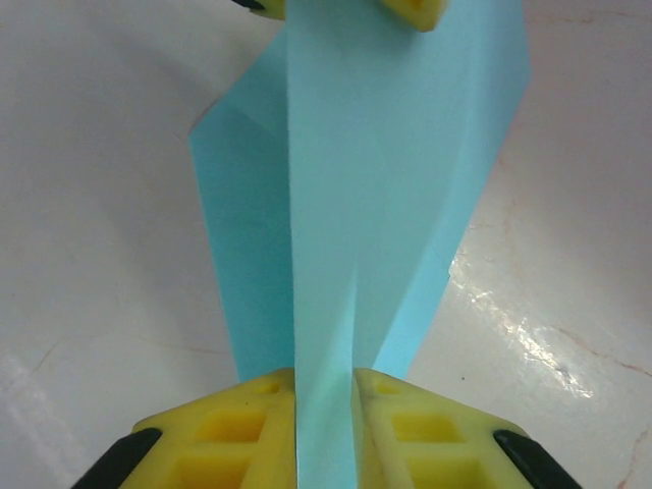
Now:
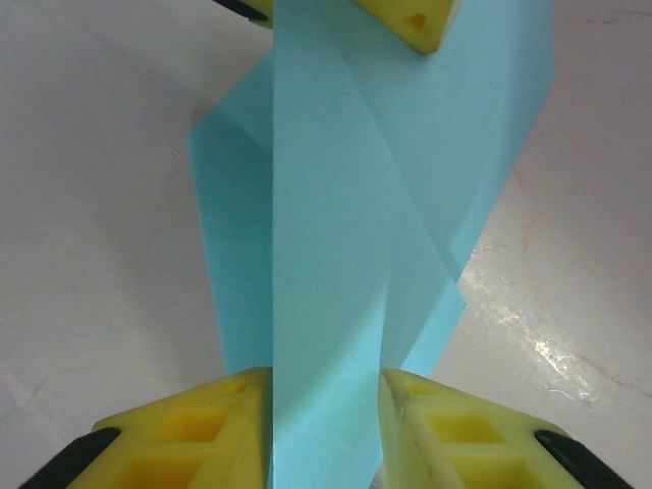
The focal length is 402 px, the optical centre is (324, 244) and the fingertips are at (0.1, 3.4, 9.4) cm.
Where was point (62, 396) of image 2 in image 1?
[70, 360]
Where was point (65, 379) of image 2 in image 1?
[74, 345]
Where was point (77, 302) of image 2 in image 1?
[84, 275]
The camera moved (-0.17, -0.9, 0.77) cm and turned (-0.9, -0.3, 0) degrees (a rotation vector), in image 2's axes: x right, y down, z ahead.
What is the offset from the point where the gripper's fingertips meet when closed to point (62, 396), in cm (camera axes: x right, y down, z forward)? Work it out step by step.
Match in image 1: (70, 360)
Lens distortion: small
With the camera's turn undone = (70, 360) rotated by (0.9, 0.3, 0) degrees = (74, 353)
Parallax in y = 353 − 396 = -43 px
Pixels from centre = 353 − 244 = 109 px
Depth = (focal length × move down − pixels from centre × move ahead) ÷ parallax = (402 × (-0.9) − 109 × 0.77) ÷ (-43) = (-361.8 − 83.93) ÷ (-43) = -445.73 ÷ (-43) = 10.4 cm
Right of the camera = (x − centre x) × depth ÷ focal length = (62 − 324) × 10.4 ÷ 402 = -6.8 cm
Down from the camera = (y − centre y) × depth ÷ focal length = (396 − 244) × 10.4 ÷ 402 = 3.9 cm
From the fingertips = (right, down, depth) − fingertips = (-6.8, 3.9, 10.4) − (0.1, 3.4, 9.4) = (-6.9, 0.5, 1.0) cm
Would closing now pinch that exact spot? no
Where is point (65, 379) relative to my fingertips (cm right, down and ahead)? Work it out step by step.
Match in image 1: (74, 345)
Lens distortion: small
With the camera's turn undone = (74, 345) rotated by (0.9, 0.3, 0) degrees = (78, 338)
Parallax in y = 338 − 379 = -41 px
Pixels from centre = 338 − 244 = 94 px
Depth = (focal length × move down − pixels from centre × move ahead) ÷ parallax = (402 × (-0.9) − 94 × 0.77) ÷ (-41) = (-361.8 − 72.38) ÷ (-41) = -434.18 ÷ (-41) = 10.6 cm
Right of the camera = (x − centre x) × depth ÷ focal length = (65 − 324) × 10.6 ÷ 402 = -6.8 cm
Down from the camera = (y − centre y) × depth ÷ focal length = (379 − 244) × 10.6 ÷ 402 = 3.6 cm
From the fingertips = (right, down, depth) − fingertips = (-6.8, 3.6, 10.6) − (0.1, 3.4, 9.4) = (-6.9, 0.2, 1.2) cm
Would closing now pinch that exact spot? no
